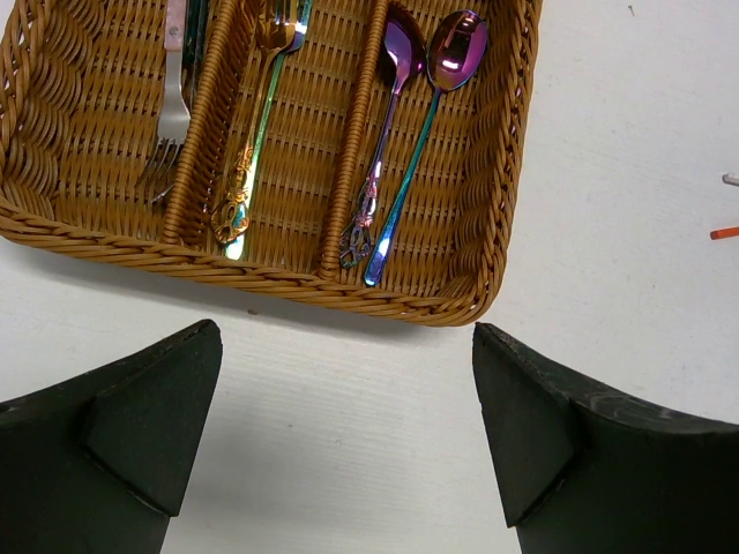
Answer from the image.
Which direction and how far sideways to align the fingertips with the tray seen at (83, 60)?
Maybe 0.170 meters to the left.
Give the straight-line distance between the silver fork seen at (173, 126) and the tool tip.
My estimate: 0.218 meters.
How far ahead of your fingertips is the tray seen at (83, 60), counting only the way the gripper faces?
About 0.203 meters along the axis.
Quick sanity check: is the pinkish utensil handle seen at (176, 23) closer than 0.4 meters to the end effector tips?
yes
